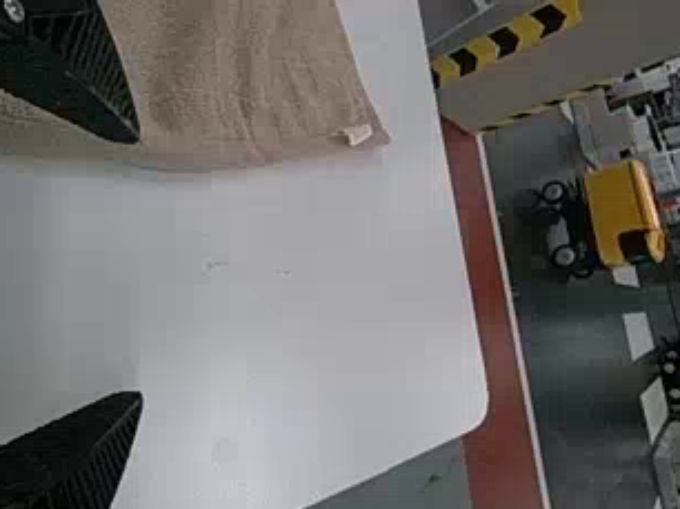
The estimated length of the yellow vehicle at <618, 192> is 0.74 metres.
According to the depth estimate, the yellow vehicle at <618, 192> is 3.54 metres from the camera.
